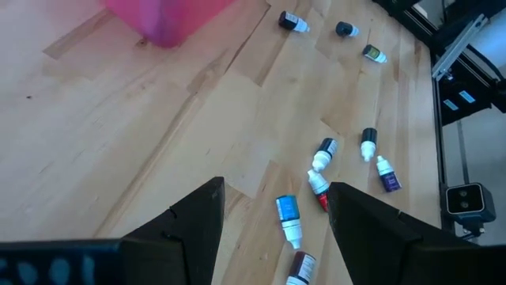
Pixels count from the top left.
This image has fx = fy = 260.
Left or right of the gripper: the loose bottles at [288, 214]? Right, I think.
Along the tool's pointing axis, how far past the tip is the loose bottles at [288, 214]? 0.104 metres ahead.
